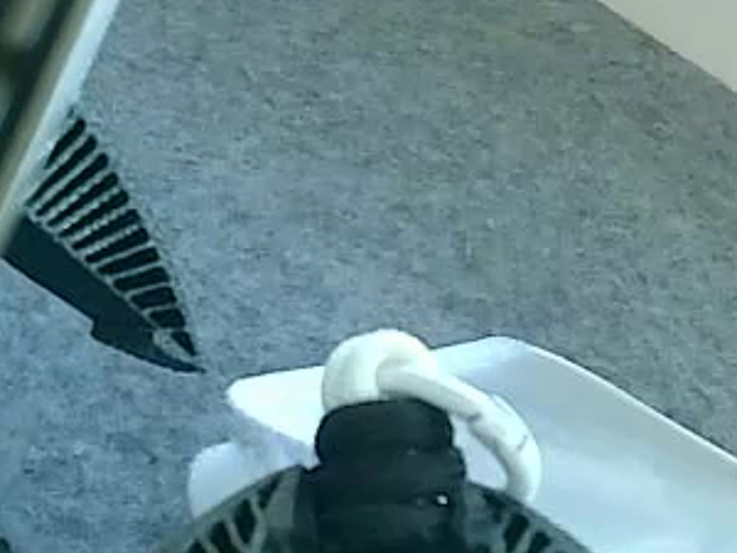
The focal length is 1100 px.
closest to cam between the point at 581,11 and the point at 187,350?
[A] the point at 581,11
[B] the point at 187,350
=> B
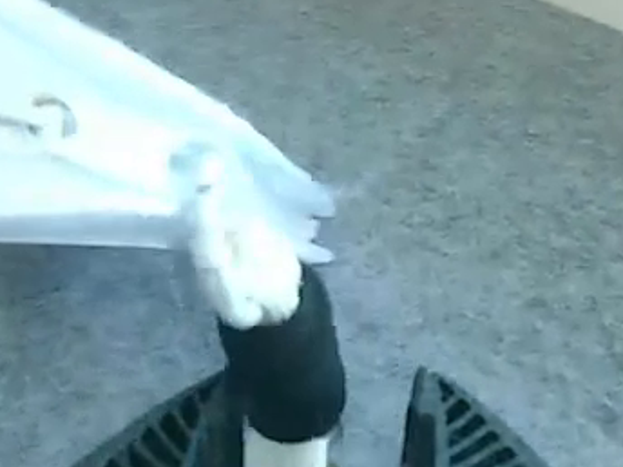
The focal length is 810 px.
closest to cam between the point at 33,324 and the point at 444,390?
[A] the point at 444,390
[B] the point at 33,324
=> A
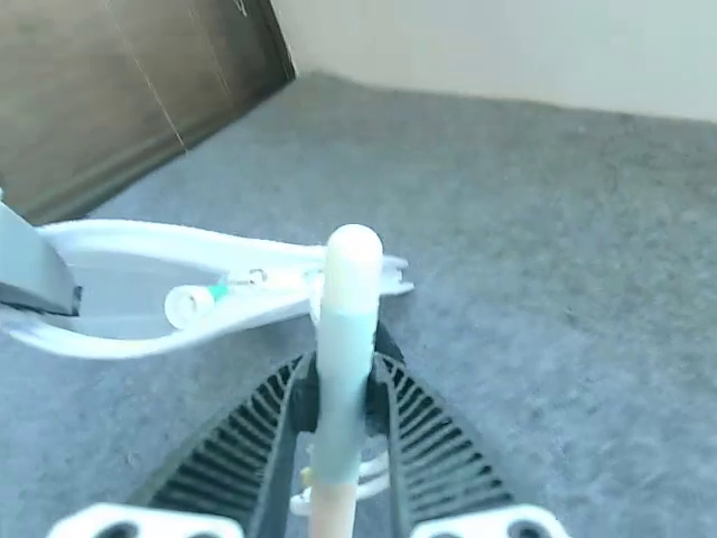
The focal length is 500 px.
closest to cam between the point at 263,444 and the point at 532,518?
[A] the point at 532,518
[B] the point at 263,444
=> A
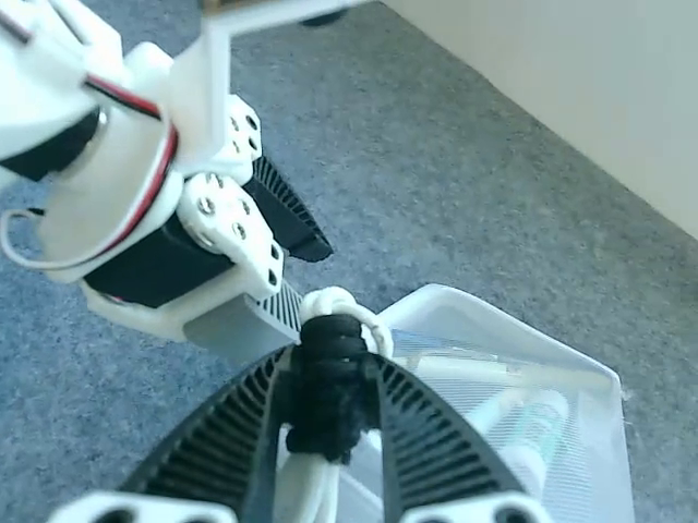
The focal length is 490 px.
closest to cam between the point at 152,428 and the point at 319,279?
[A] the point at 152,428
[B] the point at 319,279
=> A
